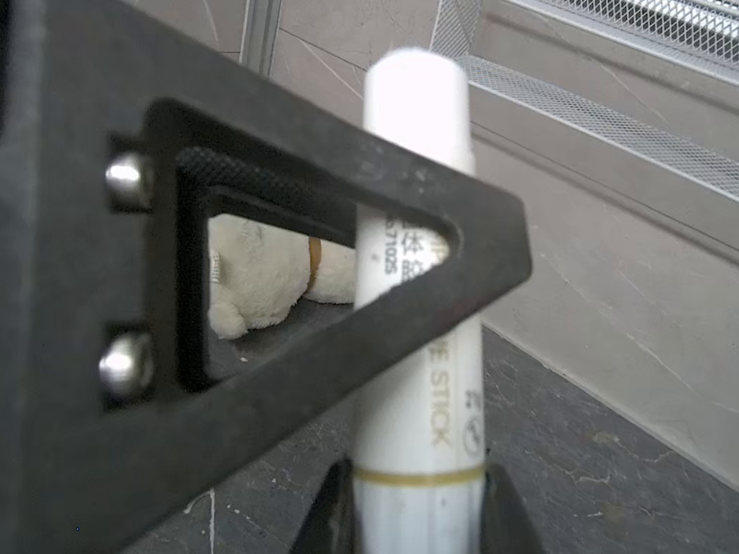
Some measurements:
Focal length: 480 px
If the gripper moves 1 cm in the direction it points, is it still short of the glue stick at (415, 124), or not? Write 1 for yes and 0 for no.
1
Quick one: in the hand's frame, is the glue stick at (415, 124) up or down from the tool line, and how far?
up: 5.9 cm
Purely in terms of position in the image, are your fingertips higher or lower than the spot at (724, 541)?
higher
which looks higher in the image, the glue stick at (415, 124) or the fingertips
the glue stick at (415, 124)
